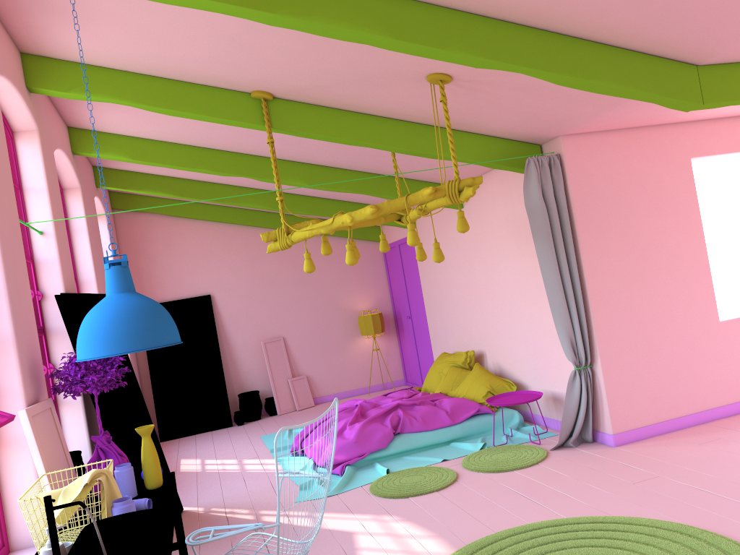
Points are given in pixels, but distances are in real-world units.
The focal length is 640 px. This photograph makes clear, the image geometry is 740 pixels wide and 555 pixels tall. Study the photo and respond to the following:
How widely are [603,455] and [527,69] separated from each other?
353cm

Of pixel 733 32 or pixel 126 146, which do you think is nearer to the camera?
pixel 733 32

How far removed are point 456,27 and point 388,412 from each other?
4476mm

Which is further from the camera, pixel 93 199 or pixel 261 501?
pixel 93 199

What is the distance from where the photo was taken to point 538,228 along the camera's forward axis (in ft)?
19.6

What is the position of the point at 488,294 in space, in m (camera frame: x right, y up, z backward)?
(1.47, -0.12, -7.91)

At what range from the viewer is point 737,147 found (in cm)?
651

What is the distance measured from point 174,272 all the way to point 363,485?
20.0 feet

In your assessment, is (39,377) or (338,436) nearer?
(39,377)

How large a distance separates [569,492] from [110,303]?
3.67 m

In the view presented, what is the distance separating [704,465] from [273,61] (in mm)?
4599

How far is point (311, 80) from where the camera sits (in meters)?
5.15

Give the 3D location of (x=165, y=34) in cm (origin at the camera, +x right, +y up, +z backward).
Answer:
(-145, 178, -454)

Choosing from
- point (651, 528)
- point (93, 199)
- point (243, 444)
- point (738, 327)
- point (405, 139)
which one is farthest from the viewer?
point (243, 444)

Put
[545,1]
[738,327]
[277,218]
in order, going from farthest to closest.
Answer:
[277,218] > [738,327] > [545,1]

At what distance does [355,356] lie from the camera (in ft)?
37.7

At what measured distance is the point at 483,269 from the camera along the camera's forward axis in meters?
7.94

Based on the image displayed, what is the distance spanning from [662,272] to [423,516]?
3.30 meters

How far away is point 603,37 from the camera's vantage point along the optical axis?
4071mm

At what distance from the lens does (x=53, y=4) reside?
424cm

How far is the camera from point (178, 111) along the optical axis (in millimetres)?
5372

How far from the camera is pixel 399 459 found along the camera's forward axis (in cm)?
676

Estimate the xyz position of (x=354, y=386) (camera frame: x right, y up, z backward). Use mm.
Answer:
(-278, -1827, -11469)
